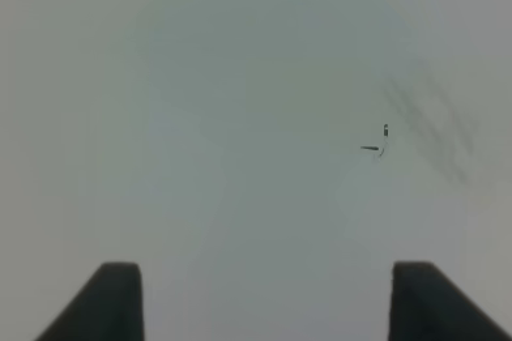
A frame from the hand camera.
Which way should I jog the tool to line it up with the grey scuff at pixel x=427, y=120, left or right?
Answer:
Right.
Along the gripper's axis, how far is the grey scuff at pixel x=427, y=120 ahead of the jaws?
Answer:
0.273 m.
